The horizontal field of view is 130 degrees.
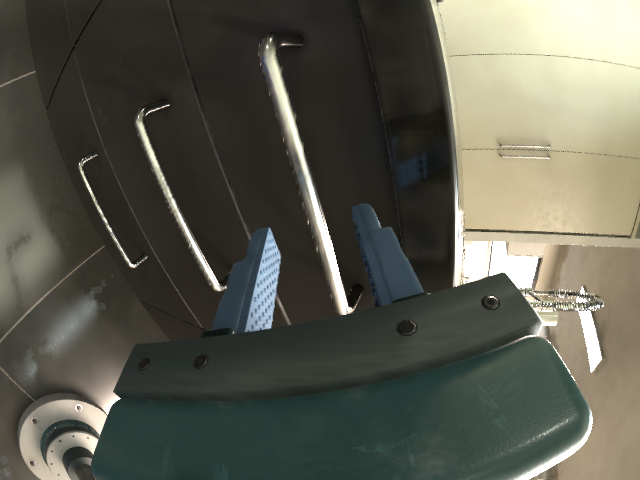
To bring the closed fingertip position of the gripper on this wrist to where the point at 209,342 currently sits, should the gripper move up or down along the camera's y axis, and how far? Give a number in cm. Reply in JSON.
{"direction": "down", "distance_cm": 3.1}

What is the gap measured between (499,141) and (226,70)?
67.74 inches

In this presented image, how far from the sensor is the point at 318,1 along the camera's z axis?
13.8 cm

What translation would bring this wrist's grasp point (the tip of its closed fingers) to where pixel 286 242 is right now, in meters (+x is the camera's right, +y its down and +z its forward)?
(-0.030, 0.007, 0.125)

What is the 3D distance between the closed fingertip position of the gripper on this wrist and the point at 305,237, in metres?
0.110

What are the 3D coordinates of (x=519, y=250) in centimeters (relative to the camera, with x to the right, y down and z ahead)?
(146.2, 7.7, 171.5)

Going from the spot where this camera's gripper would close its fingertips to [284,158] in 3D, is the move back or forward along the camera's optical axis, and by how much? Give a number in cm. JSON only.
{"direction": "forward", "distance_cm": 7.0}

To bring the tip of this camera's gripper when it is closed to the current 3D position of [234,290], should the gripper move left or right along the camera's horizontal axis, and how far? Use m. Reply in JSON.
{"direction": "left", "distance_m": 0.031}

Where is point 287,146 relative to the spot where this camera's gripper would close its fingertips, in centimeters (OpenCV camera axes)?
(-1.7, -5.2, 1.1)

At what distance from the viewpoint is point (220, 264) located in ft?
1.179

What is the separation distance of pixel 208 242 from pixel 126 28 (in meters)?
0.291

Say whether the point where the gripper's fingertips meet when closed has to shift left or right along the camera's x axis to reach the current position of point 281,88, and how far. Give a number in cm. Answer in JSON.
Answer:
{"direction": "left", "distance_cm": 1.9}

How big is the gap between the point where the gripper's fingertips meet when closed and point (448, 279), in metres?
0.104

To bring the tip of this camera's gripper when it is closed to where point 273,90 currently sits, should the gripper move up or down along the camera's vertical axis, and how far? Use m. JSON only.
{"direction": "up", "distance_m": 0.081}

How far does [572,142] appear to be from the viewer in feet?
3.737

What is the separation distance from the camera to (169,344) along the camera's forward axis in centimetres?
7.0

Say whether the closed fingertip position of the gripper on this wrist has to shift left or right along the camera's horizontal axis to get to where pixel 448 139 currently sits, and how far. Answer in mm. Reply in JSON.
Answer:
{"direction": "right", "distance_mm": 72}

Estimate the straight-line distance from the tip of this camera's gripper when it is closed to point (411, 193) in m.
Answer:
0.063

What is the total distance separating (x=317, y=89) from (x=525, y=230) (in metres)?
2.003

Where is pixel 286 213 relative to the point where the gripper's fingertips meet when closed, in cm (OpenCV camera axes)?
(-2.7, -2.0, 10.3)
